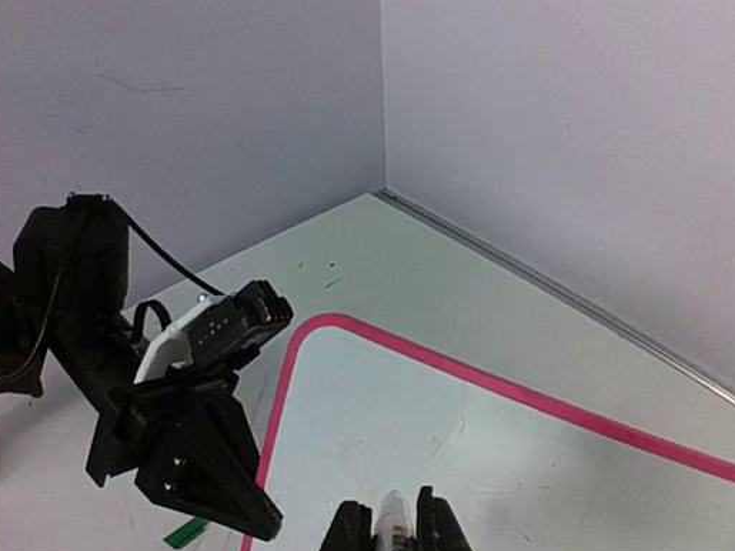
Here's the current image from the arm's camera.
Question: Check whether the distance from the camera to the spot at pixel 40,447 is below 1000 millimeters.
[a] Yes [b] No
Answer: [a] Yes

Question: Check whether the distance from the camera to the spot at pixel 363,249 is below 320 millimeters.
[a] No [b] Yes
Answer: [a] No

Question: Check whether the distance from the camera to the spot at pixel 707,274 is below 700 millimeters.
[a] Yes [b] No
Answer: [a] Yes

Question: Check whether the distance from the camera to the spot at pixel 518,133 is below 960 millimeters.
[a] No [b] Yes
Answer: [b] Yes

